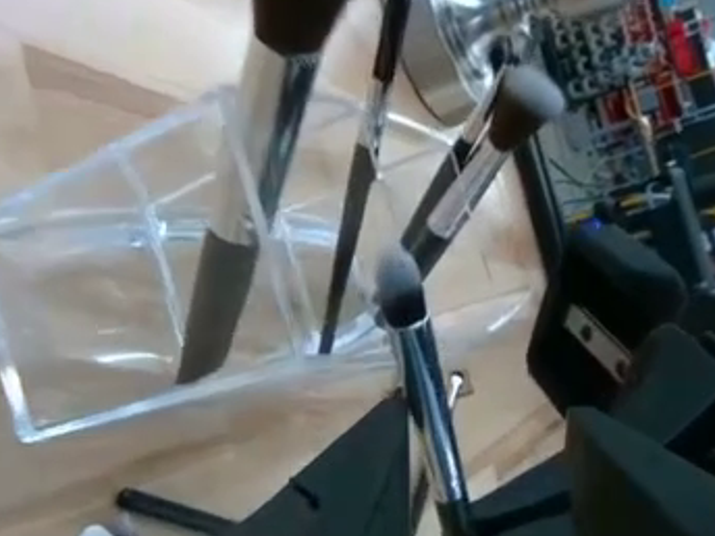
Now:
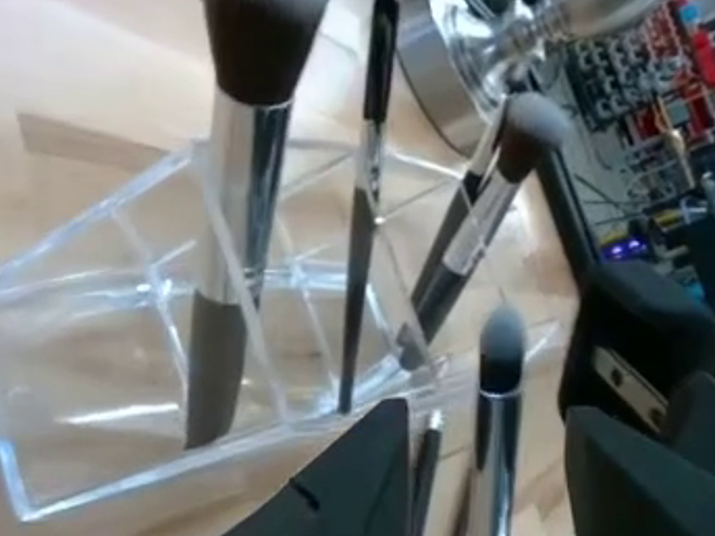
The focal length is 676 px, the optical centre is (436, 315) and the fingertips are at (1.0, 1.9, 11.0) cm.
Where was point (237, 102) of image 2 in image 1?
[271, 51]
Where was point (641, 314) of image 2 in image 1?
[614, 274]
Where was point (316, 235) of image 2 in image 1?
[305, 190]
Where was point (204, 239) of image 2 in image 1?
[220, 182]
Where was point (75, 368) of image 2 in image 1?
[75, 301]
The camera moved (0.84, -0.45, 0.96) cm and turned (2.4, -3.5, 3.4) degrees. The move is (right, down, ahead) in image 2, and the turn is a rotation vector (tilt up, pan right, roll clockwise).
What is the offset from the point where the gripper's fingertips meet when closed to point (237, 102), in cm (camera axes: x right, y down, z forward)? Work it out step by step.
Same point in image 1: (271, 51)
Lens distortion: small
Without the rotation = (271, 51) rotated by (-2.4, 3.5, -3.4) degrees = (302, 95)
Shift in x = 302 − 237 = 65 px
Pixels from centre = 302 − 436 = -134 px
Depth = (focal length × move right − pixels from centre × move ahead) ÷ shift = (676 × 0.84 − (-134) × 0.96) ÷ 65 = (567.84 − (-128.64)) ÷ 65 = 696.48 ÷ 65 = 10.7 cm
Right of the camera = (x − centre x) × depth ÷ focal length = (237 − 436) × 10.7 ÷ 676 = -3.1 cm
Down from the camera = (y − centre y) × depth ÷ focal length = (102 − 315) × 10.7 ÷ 676 = -3.4 cm
From the fingertips = (right, down, depth) − fingertips = (-3.1, -3.4, 10.7) − (1.0, 1.9, 11.0) = (-4.1, -5.3, -0.3) cm
Would the fingertips close on that exact spot? no
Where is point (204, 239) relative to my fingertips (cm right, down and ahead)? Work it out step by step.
Same point in image 1: (220, 182)
Lens distortion: small
Without the rotation = (220, 182) rotated by (-2.4, 3.5, -3.4) degrees = (260, 225)
Shift in x = 260 − 204 = 56 px
Pixels from centre = 260 − 436 = -176 px
Depth = (focal length × move right − pixels from centre × move ahead) ÷ shift = (676 × 0.84 − (-176) × 0.96) ÷ 56 = (567.84 − (-168.96)) ÷ 56 = 736.8 ÷ 56 = 13.2 cm
Right of the camera = (x − centre x) × depth ÷ focal length = (204 − 436) × 13.2 ÷ 676 = -4.5 cm
Down from the camera = (y − centre y) × depth ÷ focal length = (239 − 315) × 13.2 ÷ 676 = -1.5 cm
From the fingertips = (right, down, depth) − fingertips = (-4.5, -1.5, 13.2) − (1.0, 1.9, 11.0) = (-5.5, -3.4, 2.2) cm
Would the fingertips close on that exact spot? no
